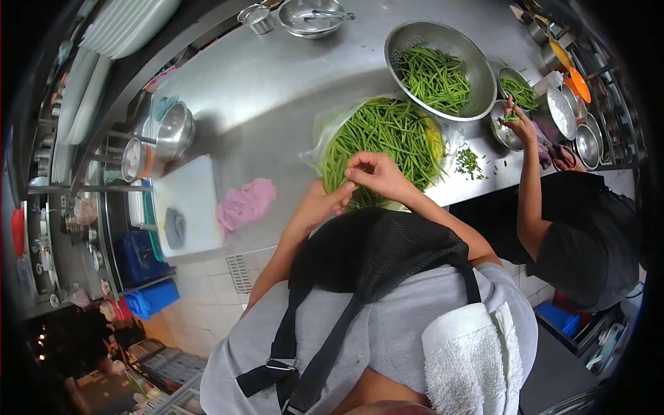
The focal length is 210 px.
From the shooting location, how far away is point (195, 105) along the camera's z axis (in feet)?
2.449

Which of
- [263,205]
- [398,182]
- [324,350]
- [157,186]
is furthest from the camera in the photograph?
[157,186]

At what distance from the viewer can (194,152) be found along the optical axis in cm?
72.9

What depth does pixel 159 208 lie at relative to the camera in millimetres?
745

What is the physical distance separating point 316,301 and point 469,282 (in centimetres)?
16.9

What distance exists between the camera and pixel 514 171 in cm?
50.3

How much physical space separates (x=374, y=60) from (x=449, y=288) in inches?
27.14

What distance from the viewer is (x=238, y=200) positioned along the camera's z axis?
65.2cm

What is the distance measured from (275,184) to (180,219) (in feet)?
1.453

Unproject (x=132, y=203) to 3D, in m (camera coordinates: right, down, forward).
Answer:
(-2.209, -0.075, 1.644)

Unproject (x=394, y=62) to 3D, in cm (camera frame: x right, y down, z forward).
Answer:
(19.5, -43.3, 49.1)

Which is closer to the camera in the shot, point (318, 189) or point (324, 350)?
point (324, 350)

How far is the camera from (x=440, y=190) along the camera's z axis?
0.556 m

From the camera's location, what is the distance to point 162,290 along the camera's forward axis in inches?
69.83

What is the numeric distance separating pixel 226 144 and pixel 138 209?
187.8 cm

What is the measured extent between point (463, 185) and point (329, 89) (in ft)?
1.656

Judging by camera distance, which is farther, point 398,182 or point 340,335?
point 398,182

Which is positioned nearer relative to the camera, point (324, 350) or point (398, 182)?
point (324, 350)

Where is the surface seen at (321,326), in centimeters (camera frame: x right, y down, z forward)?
(-0.7, 11.6, 19.0)

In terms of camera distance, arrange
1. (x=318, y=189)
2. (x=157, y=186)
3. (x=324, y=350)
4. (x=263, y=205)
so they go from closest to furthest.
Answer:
(x=324, y=350) → (x=318, y=189) → (x=263, y=205) → (x=157, y=186)

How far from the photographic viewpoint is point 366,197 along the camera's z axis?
0.544 meters

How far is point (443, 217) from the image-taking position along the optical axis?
0.353m

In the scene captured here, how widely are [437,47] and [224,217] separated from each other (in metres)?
0.911
